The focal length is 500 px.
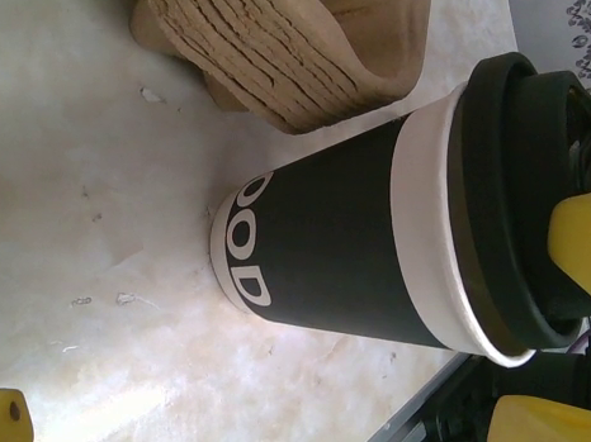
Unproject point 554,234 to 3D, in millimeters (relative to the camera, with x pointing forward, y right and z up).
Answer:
(121, 61, -3)

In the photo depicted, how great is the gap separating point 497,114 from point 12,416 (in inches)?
4.98

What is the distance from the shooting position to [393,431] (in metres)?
0.29

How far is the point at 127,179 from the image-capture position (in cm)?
18.4

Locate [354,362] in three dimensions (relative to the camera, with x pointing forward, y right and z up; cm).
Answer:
(27.4, 3.2, -7.8)

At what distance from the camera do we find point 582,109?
15.0cm

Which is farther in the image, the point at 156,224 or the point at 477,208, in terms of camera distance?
the point at 156,224

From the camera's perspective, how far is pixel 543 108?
0.428 ft

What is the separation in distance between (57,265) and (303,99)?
0.10 meters

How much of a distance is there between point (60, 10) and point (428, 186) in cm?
14.1

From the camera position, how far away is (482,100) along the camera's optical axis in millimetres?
132

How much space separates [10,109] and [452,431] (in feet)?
1.03

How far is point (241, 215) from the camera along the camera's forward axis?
192 millimetres

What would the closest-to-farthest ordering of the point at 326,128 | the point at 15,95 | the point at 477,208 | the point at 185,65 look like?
1. the point at 477,208
2. the point at 15,95
3. the point at 185,65
4. the point at 326,128

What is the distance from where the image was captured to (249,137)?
0.24 meters

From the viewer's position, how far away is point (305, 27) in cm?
14.1

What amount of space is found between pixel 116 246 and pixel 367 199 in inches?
3.65

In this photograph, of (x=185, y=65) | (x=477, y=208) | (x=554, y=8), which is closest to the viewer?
(x=477, y=208)

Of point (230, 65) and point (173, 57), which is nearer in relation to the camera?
point (230, 65)

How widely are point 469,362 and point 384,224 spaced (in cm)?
26.9

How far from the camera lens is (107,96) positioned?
0.18 m

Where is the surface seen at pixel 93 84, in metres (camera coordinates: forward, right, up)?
(0.179, -0.074, 0.050)
